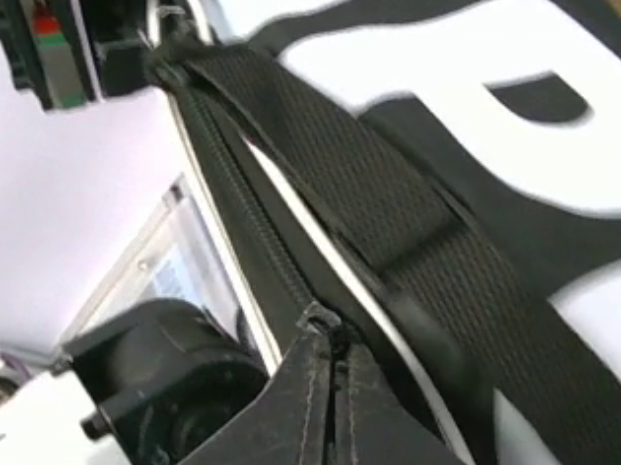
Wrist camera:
The image puts the spot at pixel (174, 450) at a depth of 12.2in.
The z-distance from the camera to the spot at pixel (32, 213) is 24.7in.
Between the spot at pixel (509, 56) and the spot at pixel (375, 278), the lens is nearest to the spot at pixel (375, 278).
The camera sees the spot at pixel (578, 410) at a depth of 4.9in.
The image puts the spot at pixel (584, 355) at a depth of 5.1in.
The scene depth at the spot at pixel (462, 367) is 5.1in.
